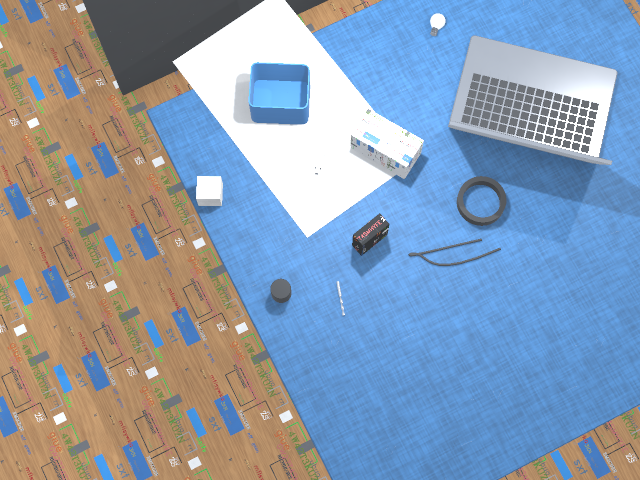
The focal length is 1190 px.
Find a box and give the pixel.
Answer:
(370, 234)

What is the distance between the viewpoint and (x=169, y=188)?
308.0cm

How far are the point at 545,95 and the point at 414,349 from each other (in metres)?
0.594

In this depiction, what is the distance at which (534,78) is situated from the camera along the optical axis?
2442mm

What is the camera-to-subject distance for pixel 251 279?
2341 millimetres

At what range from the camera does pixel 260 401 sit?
292.8 centimetres

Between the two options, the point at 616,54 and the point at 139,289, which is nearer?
the point at 616,54

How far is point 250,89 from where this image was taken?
2.358 metres

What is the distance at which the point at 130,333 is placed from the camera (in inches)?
117.15

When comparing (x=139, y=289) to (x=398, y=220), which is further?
(x=139, y=289)

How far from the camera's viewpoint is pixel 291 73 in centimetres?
241.3

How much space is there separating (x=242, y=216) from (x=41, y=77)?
105.8cm

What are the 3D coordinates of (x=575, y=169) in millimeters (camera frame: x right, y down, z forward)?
(517, -143, 2400)

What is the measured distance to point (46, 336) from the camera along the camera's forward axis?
2.974 m

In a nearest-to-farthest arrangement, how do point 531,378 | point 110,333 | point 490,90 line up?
point 531,378 → point 490,90 → point 110,333

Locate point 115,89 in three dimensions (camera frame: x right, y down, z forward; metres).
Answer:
(-0.544, -0.400, 3.156)

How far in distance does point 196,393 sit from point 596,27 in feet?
4.230

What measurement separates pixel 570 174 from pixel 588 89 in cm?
18.6
